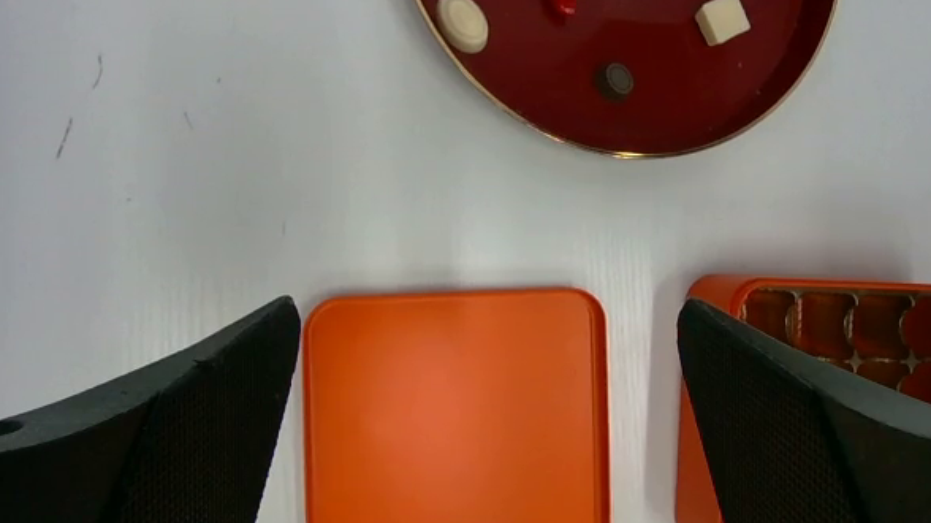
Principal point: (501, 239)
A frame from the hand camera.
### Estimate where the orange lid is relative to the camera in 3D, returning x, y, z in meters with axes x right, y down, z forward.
(-0.028, 0.102, 0.382)

